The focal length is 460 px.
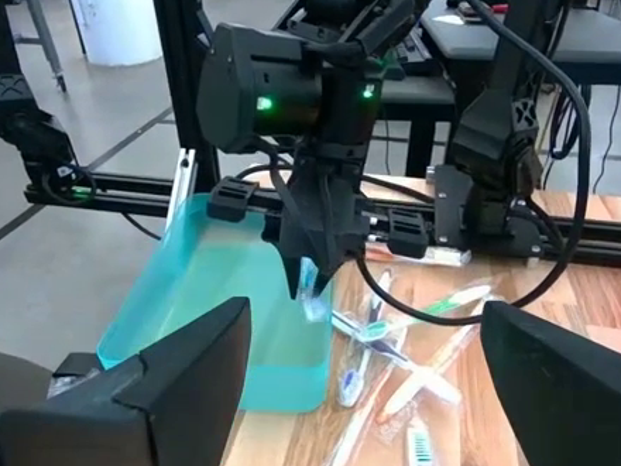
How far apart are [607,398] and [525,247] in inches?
20.07

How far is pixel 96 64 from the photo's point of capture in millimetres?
4012

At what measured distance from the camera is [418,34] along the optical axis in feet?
3.57

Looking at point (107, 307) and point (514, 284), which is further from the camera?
point (107, 307)

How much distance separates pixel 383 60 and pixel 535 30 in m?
0.22

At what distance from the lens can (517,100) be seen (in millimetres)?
457

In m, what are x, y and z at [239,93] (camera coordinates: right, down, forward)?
(-0.040, -0.079, 0.261)

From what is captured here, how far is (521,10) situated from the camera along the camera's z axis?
0.42 metres

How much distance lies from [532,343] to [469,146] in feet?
1.46

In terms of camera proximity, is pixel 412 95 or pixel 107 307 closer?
pixel 412 95

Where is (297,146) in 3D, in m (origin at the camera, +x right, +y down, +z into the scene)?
(-0.009, -0.062, 0.329)

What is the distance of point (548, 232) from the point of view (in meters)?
0.56

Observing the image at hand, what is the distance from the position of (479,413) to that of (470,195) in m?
0.26

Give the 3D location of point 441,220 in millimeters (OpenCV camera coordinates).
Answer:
(165, -15, 573)

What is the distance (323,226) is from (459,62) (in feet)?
2.19

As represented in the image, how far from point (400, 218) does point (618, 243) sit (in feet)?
1.19

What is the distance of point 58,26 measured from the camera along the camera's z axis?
187.72 inches

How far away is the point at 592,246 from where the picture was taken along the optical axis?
21.20 inches

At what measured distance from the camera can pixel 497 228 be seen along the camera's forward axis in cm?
53.9

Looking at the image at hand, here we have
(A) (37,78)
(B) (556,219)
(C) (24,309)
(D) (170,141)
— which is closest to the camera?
(B) (556,219)

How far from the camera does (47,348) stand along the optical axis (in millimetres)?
1490

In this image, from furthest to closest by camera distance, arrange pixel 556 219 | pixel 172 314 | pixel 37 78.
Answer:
pixel 37 78
pixel 556 219
pixel 172 314
